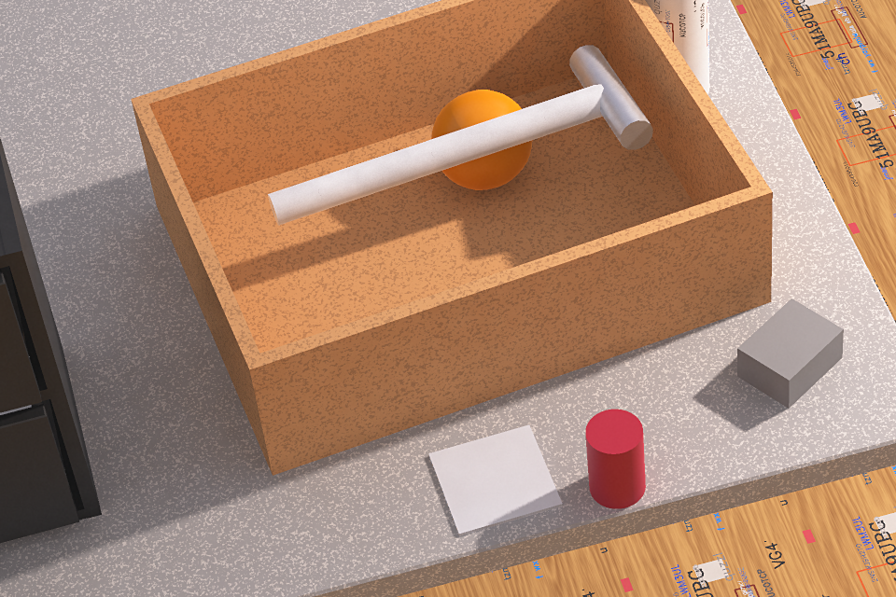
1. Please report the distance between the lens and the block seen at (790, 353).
1.91 m
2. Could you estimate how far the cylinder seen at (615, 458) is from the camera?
1.83 m
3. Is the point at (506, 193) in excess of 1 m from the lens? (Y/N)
Y
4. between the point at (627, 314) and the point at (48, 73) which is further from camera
the point at (48, 73)
